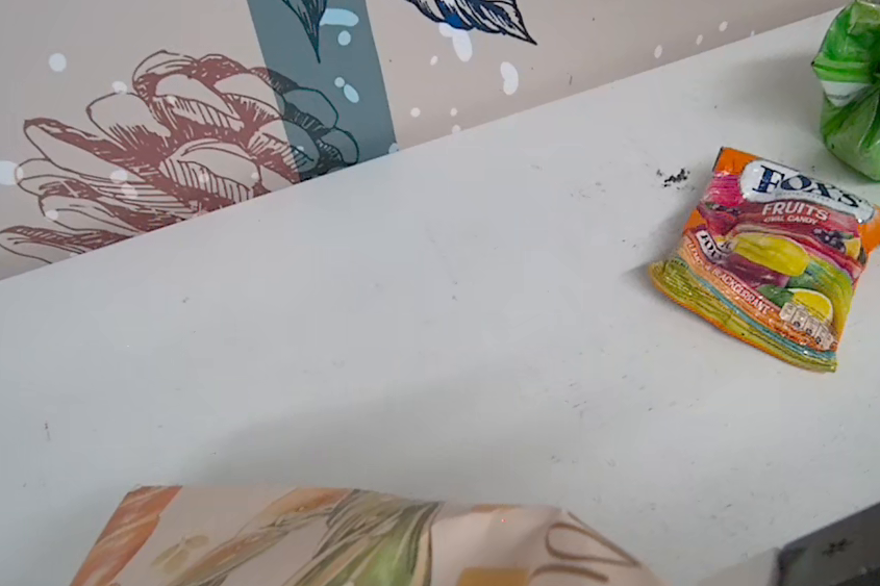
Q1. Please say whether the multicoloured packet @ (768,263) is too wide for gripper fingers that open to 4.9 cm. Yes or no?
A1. Yes

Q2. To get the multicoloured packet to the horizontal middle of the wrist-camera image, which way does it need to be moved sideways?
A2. Left

